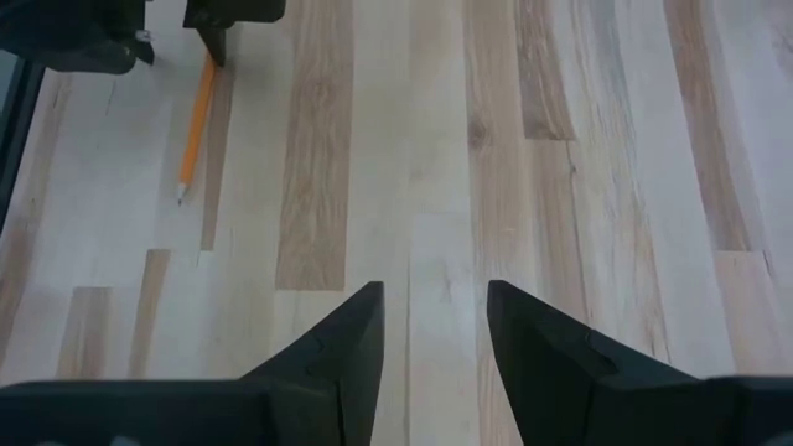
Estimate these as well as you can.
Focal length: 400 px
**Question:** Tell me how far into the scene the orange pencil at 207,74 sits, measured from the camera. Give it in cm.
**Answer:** ~30.3 cm

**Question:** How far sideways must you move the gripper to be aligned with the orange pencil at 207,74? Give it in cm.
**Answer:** 15.6 cm to the left

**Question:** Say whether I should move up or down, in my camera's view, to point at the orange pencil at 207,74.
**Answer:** Up

